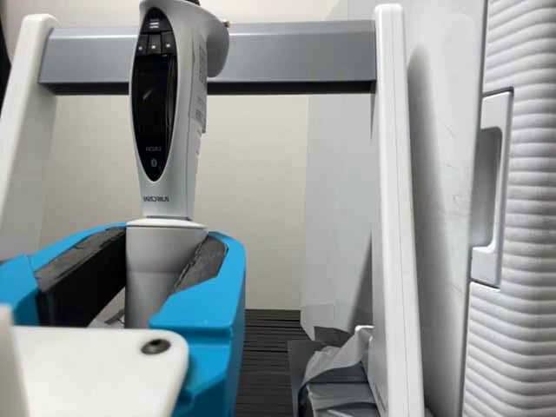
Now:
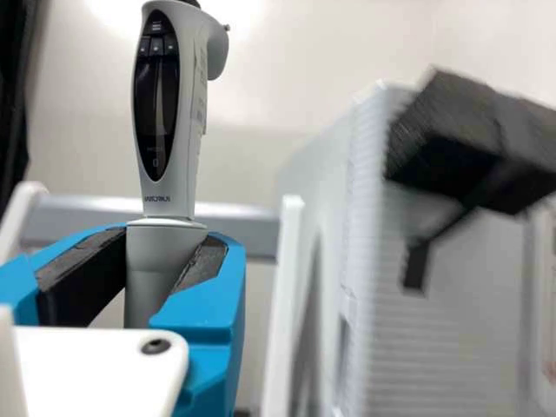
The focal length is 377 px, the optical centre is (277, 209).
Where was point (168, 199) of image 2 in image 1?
moved
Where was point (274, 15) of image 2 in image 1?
out of view
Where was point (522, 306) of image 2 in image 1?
out of view
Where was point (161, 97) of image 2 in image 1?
moved
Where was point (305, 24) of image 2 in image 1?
out of view
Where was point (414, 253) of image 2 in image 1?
out of view
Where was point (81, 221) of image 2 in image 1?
[113, 56]
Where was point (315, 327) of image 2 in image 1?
[421, 168]
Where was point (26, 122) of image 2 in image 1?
[2, 29]
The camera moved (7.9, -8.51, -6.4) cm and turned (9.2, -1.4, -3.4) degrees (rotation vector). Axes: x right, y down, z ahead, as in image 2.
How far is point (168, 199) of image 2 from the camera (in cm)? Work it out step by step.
In image 1: it moved, so can't triangulate
Estimated depth: about 12.4 cm
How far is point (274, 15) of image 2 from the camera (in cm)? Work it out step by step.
In image 1: out of view, so can't triangulate
Estimated depth: about 117.6 cm
